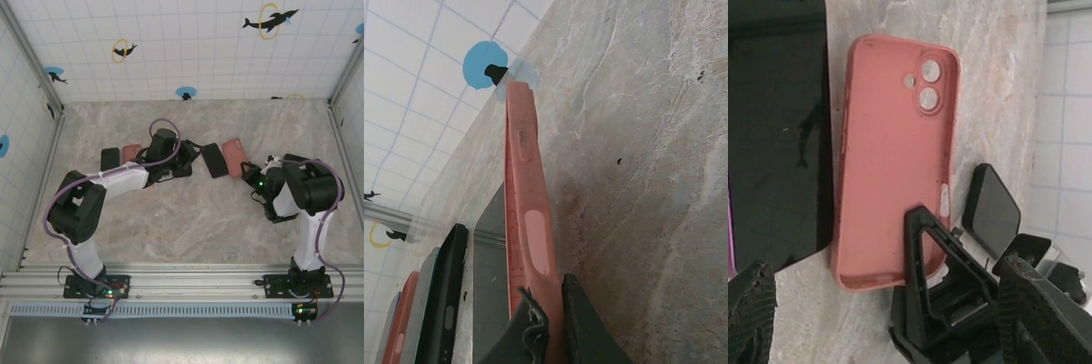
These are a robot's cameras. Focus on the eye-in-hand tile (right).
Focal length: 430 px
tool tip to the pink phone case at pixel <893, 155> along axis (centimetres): 15.6
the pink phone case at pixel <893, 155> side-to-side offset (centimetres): right 0.6
